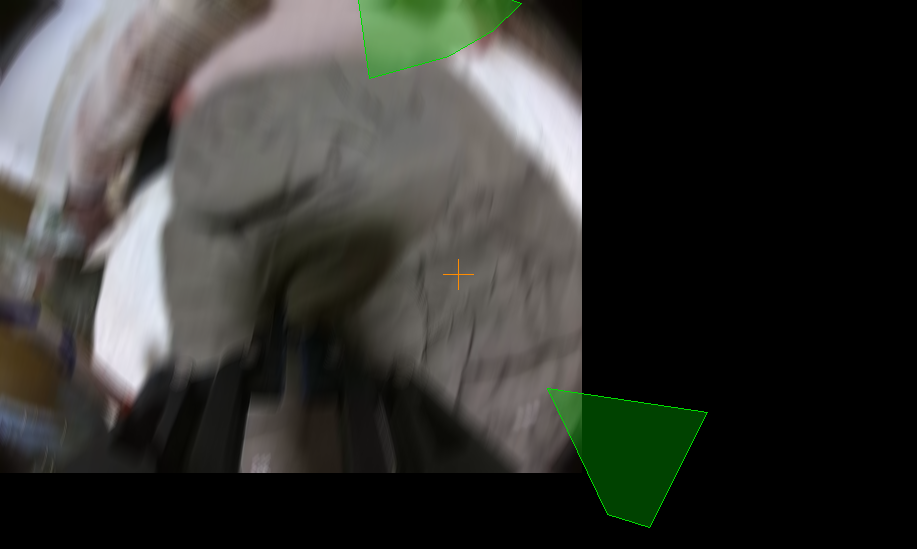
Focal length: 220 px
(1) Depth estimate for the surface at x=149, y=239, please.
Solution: 431 mm
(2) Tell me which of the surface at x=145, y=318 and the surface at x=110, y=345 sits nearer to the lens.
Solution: the surface at x=145, y=318
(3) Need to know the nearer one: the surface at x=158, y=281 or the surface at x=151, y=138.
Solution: the surface at x=158, y=281
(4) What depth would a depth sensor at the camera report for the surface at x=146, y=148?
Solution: 470 mm
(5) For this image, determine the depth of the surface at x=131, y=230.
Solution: 496 mm
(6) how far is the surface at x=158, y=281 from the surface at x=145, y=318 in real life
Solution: 84 mm
